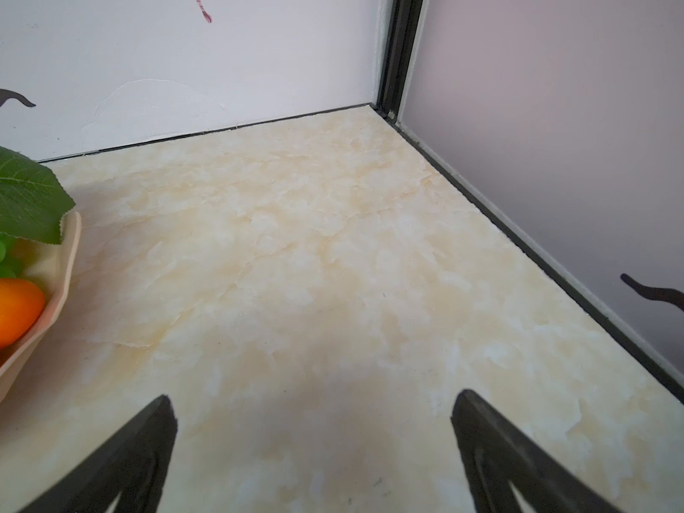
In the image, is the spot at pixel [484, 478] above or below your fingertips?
Below.
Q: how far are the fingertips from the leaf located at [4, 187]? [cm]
21.5 cm.
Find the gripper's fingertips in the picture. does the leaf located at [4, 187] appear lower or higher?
Higher.
